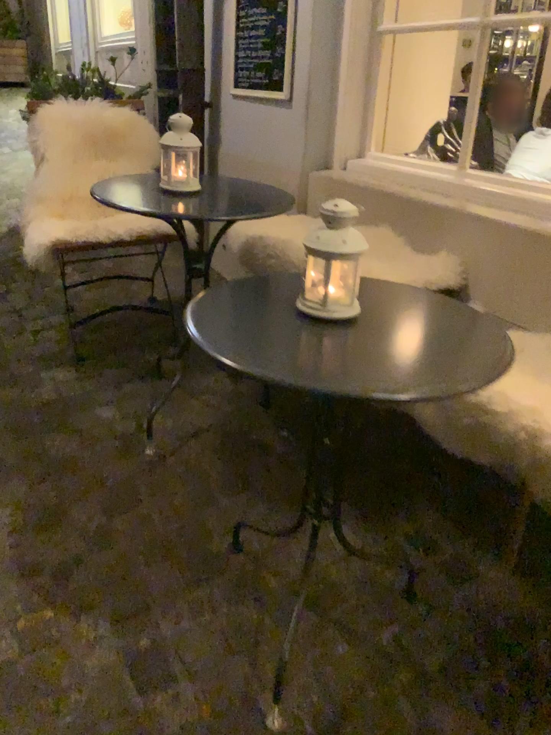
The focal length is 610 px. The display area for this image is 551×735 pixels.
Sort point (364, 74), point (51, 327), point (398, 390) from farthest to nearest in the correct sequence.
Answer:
point (51, 327) > point (364, 74) > point (398, 390)

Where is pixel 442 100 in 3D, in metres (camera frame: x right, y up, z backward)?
(0.72, 1.11, -2.62)

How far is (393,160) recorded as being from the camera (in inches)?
91.7

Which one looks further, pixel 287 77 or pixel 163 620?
pixel 287 77

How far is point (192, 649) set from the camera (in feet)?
4.42

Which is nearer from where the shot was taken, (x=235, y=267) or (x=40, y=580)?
(x=40, y=580)

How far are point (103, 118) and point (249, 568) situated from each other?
72.2 inches

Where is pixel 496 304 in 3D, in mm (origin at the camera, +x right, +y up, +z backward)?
(631, 156, -1731)

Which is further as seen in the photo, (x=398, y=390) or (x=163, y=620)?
(x=163, y=620)

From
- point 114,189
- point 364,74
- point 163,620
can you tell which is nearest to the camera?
point 163,620

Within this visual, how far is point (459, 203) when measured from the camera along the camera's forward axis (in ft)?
6.19

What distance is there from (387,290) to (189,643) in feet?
2.94

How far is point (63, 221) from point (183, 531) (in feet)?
4.28

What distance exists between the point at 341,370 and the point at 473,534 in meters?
0.98

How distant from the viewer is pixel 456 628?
1.42m

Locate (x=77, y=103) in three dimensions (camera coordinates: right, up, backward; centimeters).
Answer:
(-78, 102, -242)

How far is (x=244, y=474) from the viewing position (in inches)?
72.5

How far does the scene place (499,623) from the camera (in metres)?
1.43

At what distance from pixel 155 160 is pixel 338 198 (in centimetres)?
82

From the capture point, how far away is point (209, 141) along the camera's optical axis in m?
2.92

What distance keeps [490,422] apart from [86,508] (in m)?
1.11

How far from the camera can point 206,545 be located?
1.59 m

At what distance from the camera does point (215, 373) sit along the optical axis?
239 cm
